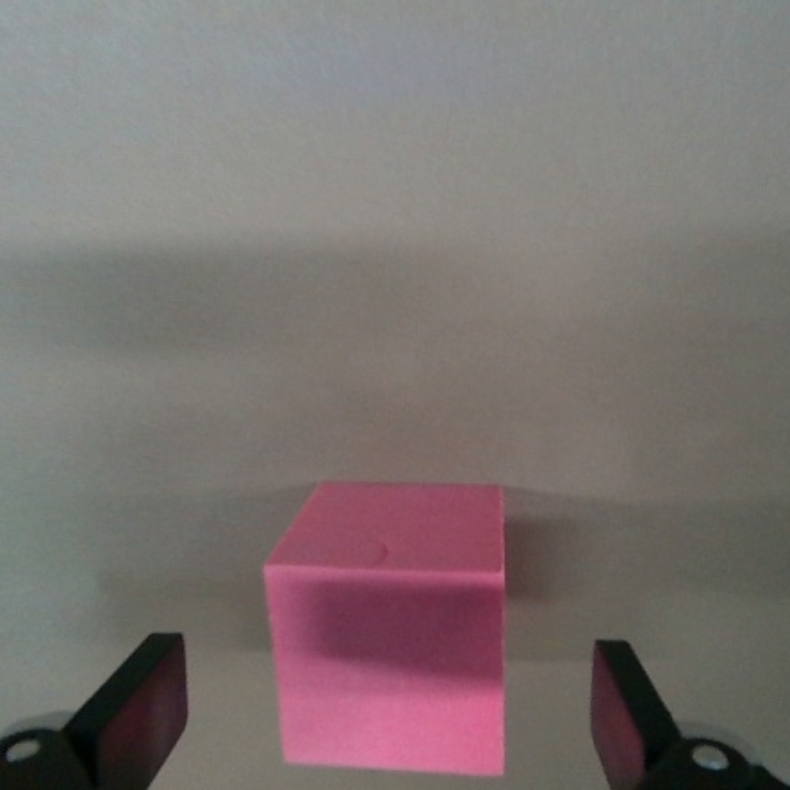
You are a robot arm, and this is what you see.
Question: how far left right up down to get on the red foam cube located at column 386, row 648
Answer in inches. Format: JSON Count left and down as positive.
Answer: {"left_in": 0.0, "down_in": -0.2}

